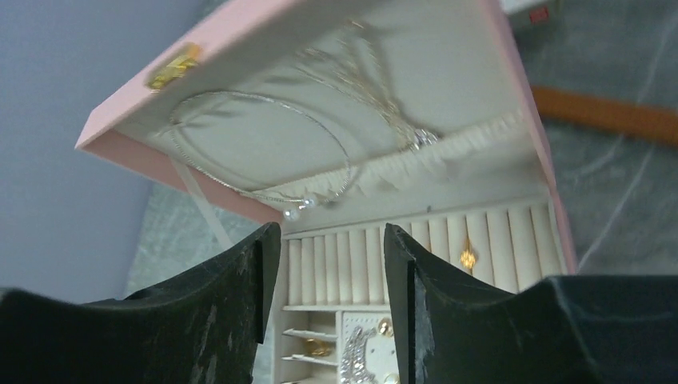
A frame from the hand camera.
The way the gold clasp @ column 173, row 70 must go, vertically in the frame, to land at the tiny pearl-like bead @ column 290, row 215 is down.
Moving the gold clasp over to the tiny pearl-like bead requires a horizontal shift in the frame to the right.
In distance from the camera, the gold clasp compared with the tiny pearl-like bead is closer.
